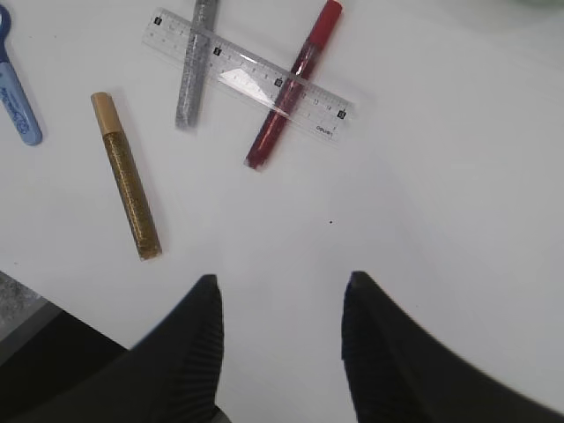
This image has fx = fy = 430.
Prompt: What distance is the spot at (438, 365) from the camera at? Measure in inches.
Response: 2.9 inches.

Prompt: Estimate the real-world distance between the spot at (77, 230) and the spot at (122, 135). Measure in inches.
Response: 3.3 inches.

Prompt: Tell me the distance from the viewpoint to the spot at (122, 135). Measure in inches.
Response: 13.0 inches.

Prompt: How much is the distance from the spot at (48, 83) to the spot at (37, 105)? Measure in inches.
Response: 0.8 inches.

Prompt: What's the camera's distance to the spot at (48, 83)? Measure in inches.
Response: 13.6 inches.

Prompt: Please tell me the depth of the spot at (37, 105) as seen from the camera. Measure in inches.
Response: 13.6 inches.

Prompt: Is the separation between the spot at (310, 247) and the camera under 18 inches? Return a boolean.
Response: True

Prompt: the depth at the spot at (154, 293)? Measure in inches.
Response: 13.1 inches.

